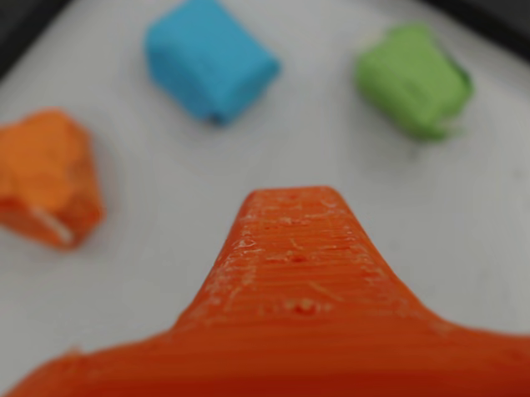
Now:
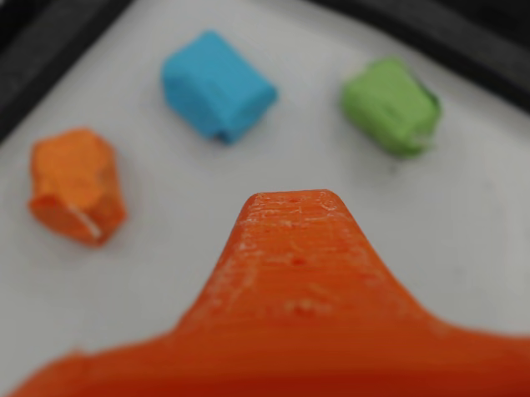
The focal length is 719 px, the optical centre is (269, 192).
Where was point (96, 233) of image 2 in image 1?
[66, 237]
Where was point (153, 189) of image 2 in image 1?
[135, 181]
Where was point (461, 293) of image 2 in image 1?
[492, 304]
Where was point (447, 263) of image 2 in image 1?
[476, 268]
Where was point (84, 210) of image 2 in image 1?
[52, 212]
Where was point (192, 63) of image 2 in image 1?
[179, 33]
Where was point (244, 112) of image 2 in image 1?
[240, 91]
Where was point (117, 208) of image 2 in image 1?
[92, 207]
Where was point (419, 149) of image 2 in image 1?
[445, 134]
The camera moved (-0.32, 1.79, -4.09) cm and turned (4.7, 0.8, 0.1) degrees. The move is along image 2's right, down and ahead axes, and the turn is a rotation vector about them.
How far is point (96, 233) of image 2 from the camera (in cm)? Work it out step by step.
Match in image 1: (66, 237)
Lens distortion: small
With the camera's turn undone = (66, 237) rotated by (-4.7, -0.8, -0.1) degrees = (53, 297)
Parallax in y = 297 - 233 = 64 px
Pixels from centre = 297 - 192 = 105 px
Depth = (focal length * move down - pixels from centre * move ahead) / parallax = (719 * 1.79 - 105 * (-4.09)) / 64 = (1287.01 - (-429.45)) / 64 = 1716.46 / 64 = 26.8 cm
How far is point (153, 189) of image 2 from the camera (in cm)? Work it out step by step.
Match in image 1: (135, 181)
Lens distortion: small
With the camera's turn undone = (135, 181) rotated by (-4.7, -0.8, -0.1) degrees = (124, 240)
Parallax in y = 240 - 189 = 51 px
Pixels from centre = 240 - 192 = 48 px
Depth = (focal length * move down - pixels from centre * move ahead) / parallax = (719 * 1.79 - 48 * (-4.09)) / 51 = (1287.01 - (-196.32)) / 51 = 1483.33 / 51 = 29.1 cm
